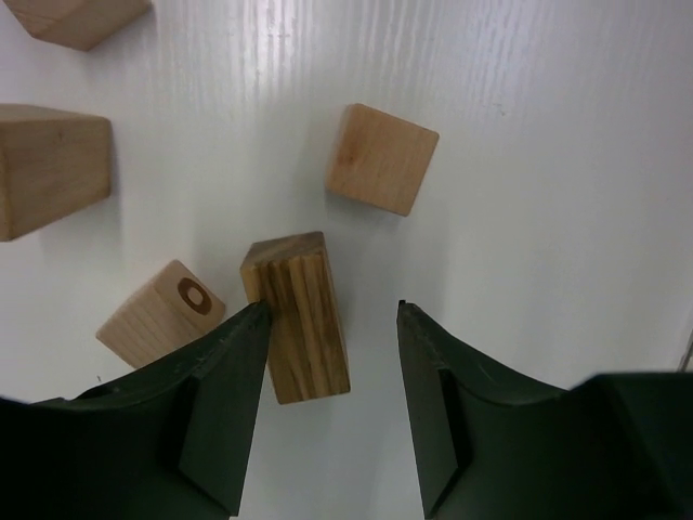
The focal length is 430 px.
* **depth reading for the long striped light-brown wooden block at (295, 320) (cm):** 15.4
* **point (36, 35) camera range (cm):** 12.1
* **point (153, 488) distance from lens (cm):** 6.5
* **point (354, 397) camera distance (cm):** 20.2
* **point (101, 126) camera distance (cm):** 14.8
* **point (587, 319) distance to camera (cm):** 20.0
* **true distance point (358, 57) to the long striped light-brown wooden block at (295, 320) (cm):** 9.8
